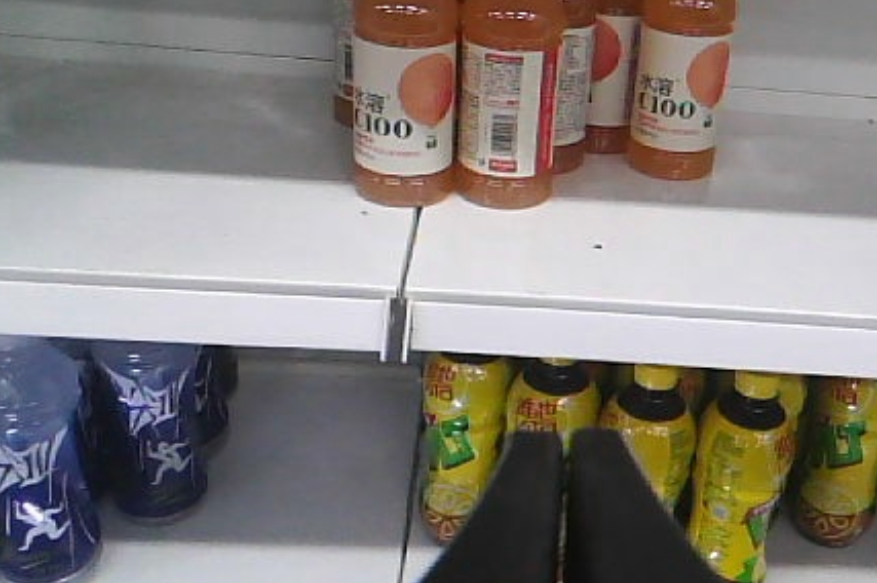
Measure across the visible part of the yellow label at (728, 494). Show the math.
Real size ≈ 5.4 cm
Endpoints: (695, 487), (773, 505)
Size in pixels = √((773 − 695)² + (505 − 487)²) = 80 px
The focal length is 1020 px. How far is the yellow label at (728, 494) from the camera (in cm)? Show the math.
Depth = focal length × real size / size in pixels = 1020 × 5.4 / 80 = 68.8 cm
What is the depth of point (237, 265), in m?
0.561
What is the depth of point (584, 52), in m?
0.680
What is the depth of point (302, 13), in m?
0.822
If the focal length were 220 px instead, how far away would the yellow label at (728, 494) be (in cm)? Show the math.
Depth = focal length × real size / size in pixels = 220 × 5.4 / 80 = 14.8 cm
